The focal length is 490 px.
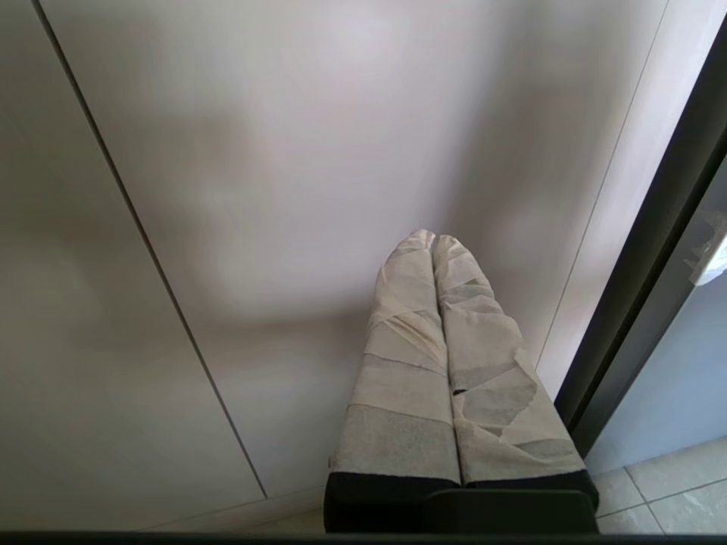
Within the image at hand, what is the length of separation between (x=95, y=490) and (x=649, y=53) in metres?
0.901

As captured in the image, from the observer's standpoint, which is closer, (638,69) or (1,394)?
(638,69)

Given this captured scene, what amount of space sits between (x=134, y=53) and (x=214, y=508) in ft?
2.593

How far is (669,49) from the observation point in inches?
17.30

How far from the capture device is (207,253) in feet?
1.584

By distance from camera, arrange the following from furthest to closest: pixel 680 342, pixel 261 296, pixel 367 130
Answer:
pixel 680 342, pixel 261 296, pixel 367 130

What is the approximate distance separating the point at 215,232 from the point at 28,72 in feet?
0.591

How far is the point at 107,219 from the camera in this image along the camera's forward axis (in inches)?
17.06

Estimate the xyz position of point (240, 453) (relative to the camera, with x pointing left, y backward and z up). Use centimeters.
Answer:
(19.0, -77.1, -27.9)

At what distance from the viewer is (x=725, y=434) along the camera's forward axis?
1.021 meters

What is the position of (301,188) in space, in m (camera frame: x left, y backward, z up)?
(0.056, -0.454, 0.076)

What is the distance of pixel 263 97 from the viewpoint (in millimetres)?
388

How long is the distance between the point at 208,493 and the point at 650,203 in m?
0.810

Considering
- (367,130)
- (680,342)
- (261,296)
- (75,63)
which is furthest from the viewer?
(680,342)

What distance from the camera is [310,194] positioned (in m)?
0.462

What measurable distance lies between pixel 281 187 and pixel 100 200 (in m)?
0.147

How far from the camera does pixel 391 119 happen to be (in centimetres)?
42.5

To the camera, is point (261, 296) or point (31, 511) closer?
point (261, 296)

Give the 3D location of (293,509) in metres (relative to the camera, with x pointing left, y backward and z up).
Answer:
(0.136, -0.966, -0.463)

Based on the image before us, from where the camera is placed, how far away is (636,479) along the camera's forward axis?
97.5cm

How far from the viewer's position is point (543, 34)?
1.316ft

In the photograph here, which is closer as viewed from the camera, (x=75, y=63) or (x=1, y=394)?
(x=75, y=63)

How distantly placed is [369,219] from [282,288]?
12.3 centimetres
